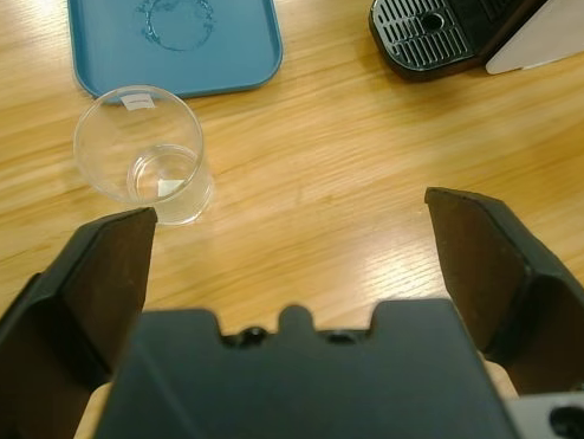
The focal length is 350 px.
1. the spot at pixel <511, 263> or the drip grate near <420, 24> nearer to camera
spot at pixel <511, 263>
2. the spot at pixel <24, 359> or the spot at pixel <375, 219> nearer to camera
spot at pixel <24, 359>
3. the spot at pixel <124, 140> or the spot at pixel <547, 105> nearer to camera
spot at pixel <124, 140>
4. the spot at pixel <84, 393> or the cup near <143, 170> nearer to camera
spot at pixel <84, 393>
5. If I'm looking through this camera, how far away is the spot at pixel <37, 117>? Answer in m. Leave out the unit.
0.281
